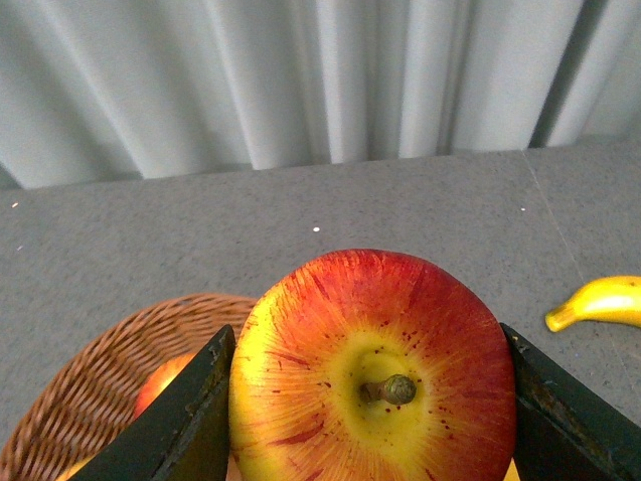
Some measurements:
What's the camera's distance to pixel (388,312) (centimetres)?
approx. 8.4 centimetres

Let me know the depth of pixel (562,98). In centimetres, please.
approx. 45.0 centimetres

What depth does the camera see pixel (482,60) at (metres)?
approx. 0.433 metres

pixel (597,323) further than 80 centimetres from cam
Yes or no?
no

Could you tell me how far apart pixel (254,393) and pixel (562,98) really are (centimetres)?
approx. 50.6 centimetres

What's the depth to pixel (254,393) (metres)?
approx. 0.078 metres

